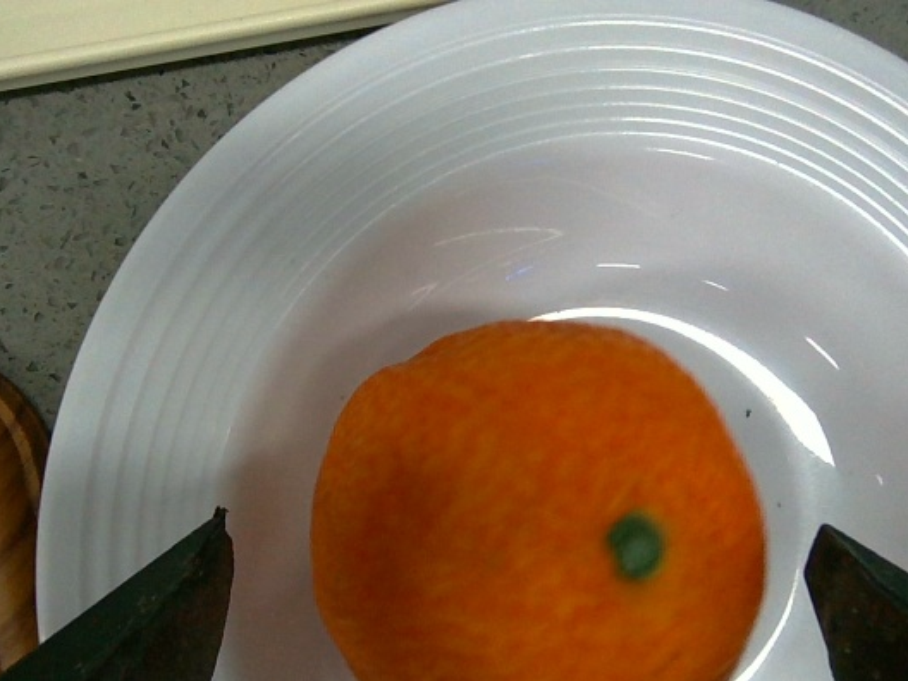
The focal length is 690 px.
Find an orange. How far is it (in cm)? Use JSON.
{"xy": [535, 547], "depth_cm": 8.3}
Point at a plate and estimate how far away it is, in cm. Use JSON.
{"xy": [415, 224], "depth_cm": 13.3}
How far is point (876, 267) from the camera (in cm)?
14.1
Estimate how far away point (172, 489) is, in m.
0.12
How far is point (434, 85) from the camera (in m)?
0.13
